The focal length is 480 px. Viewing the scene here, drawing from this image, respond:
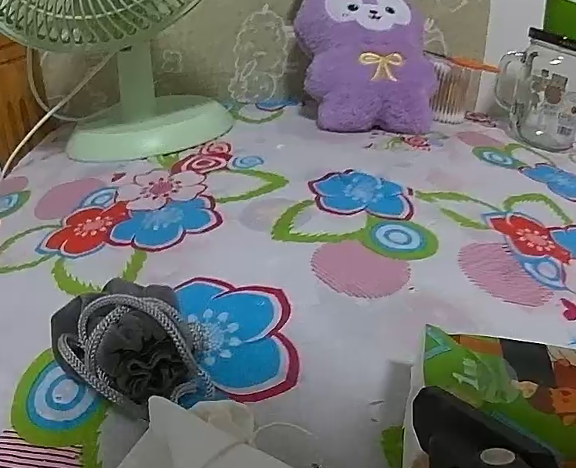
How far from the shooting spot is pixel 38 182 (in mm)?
387

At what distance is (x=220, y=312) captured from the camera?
221mm

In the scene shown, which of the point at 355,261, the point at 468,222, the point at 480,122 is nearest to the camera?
the point at 355,261

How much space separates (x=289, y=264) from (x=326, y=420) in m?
0.106

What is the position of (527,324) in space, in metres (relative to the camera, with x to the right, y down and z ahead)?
(0.122, 0.040, 0.217)

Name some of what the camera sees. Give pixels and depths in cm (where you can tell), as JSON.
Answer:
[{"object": "table", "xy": [373, 291], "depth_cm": 23.7}, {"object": "grey mesh bath puff", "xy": [126, 345]}]

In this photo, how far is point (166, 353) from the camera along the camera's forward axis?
15.5cm

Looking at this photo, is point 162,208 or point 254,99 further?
point 254,99

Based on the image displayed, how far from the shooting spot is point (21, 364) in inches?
7.52

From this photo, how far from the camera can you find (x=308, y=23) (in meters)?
0.476

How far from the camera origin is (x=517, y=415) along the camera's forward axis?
115 millimetres

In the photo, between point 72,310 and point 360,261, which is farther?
point 360,261

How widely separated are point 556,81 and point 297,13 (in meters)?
0.290

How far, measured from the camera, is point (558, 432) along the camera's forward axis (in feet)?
0.355

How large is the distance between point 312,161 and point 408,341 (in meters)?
0.222

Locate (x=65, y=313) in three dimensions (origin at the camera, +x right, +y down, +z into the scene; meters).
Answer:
(-0.088, 0.027, 0.173)

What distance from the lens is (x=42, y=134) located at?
21.05 inches

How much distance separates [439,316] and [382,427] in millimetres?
77
